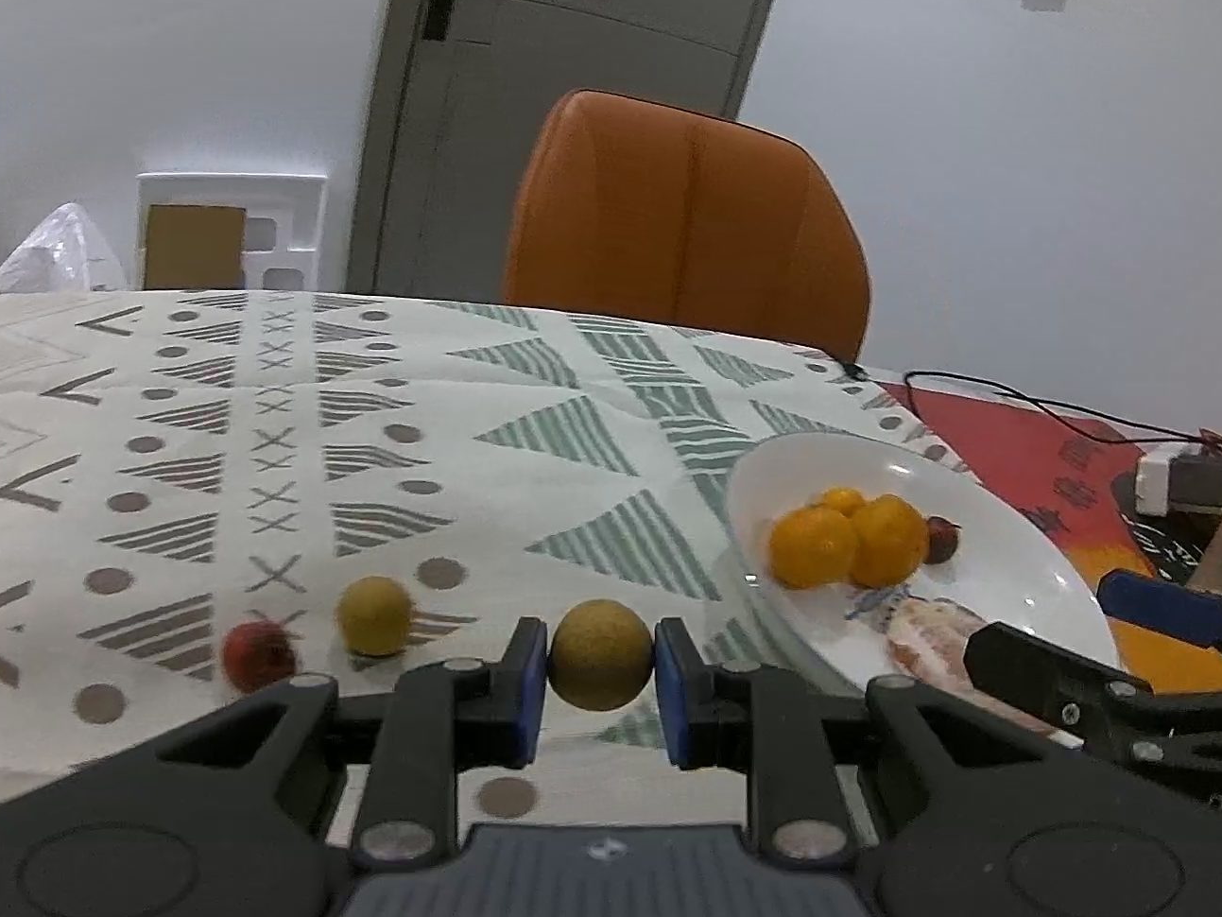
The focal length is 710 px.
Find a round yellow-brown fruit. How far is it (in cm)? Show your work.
Location: (600, 655)
Opposite edges: (600, 599), (600, 712)
Apparent size = 712 - 599 = 113 px
Real size ≈ 2.3 cm
Depth = focal length · real size / apparent size = 710 · 2.3 / 113 = 14.5 cm
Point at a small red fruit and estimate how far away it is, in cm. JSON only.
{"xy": [260, 655], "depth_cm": 18.6}
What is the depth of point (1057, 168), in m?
0.819
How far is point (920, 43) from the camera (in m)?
1.040
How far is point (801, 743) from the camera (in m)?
0.079
